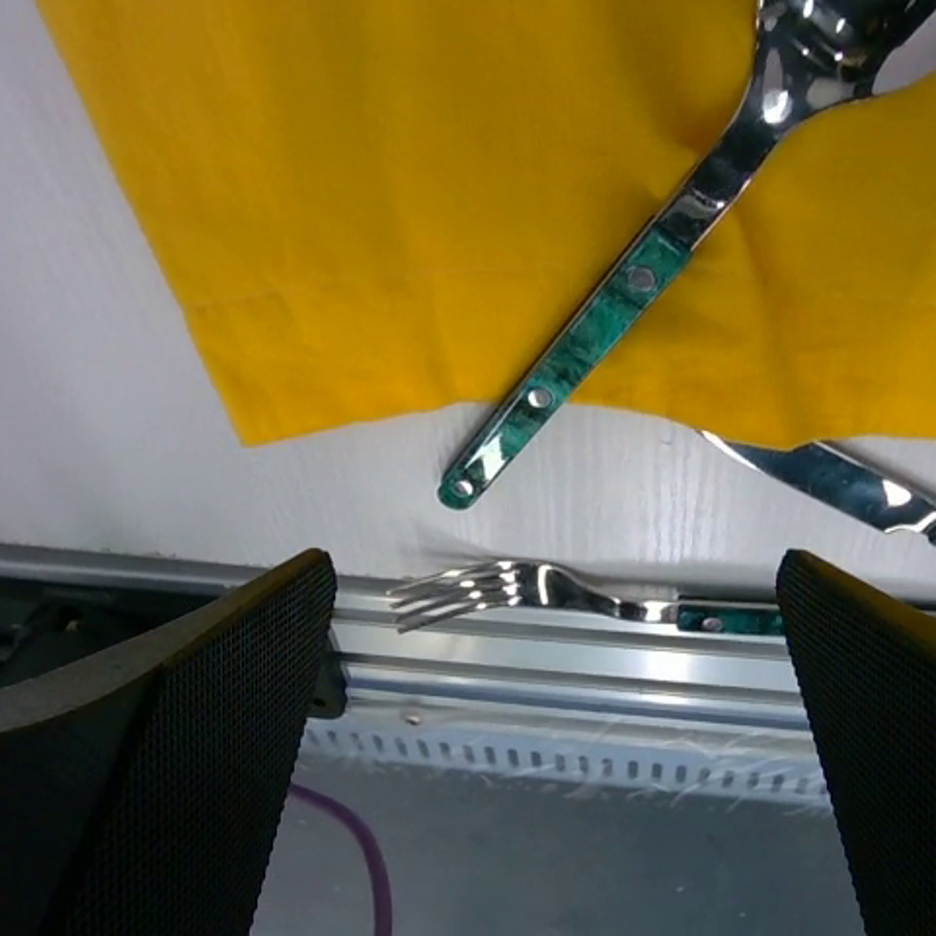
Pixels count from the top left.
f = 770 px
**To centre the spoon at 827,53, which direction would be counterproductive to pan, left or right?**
left

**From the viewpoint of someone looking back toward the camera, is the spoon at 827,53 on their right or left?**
left

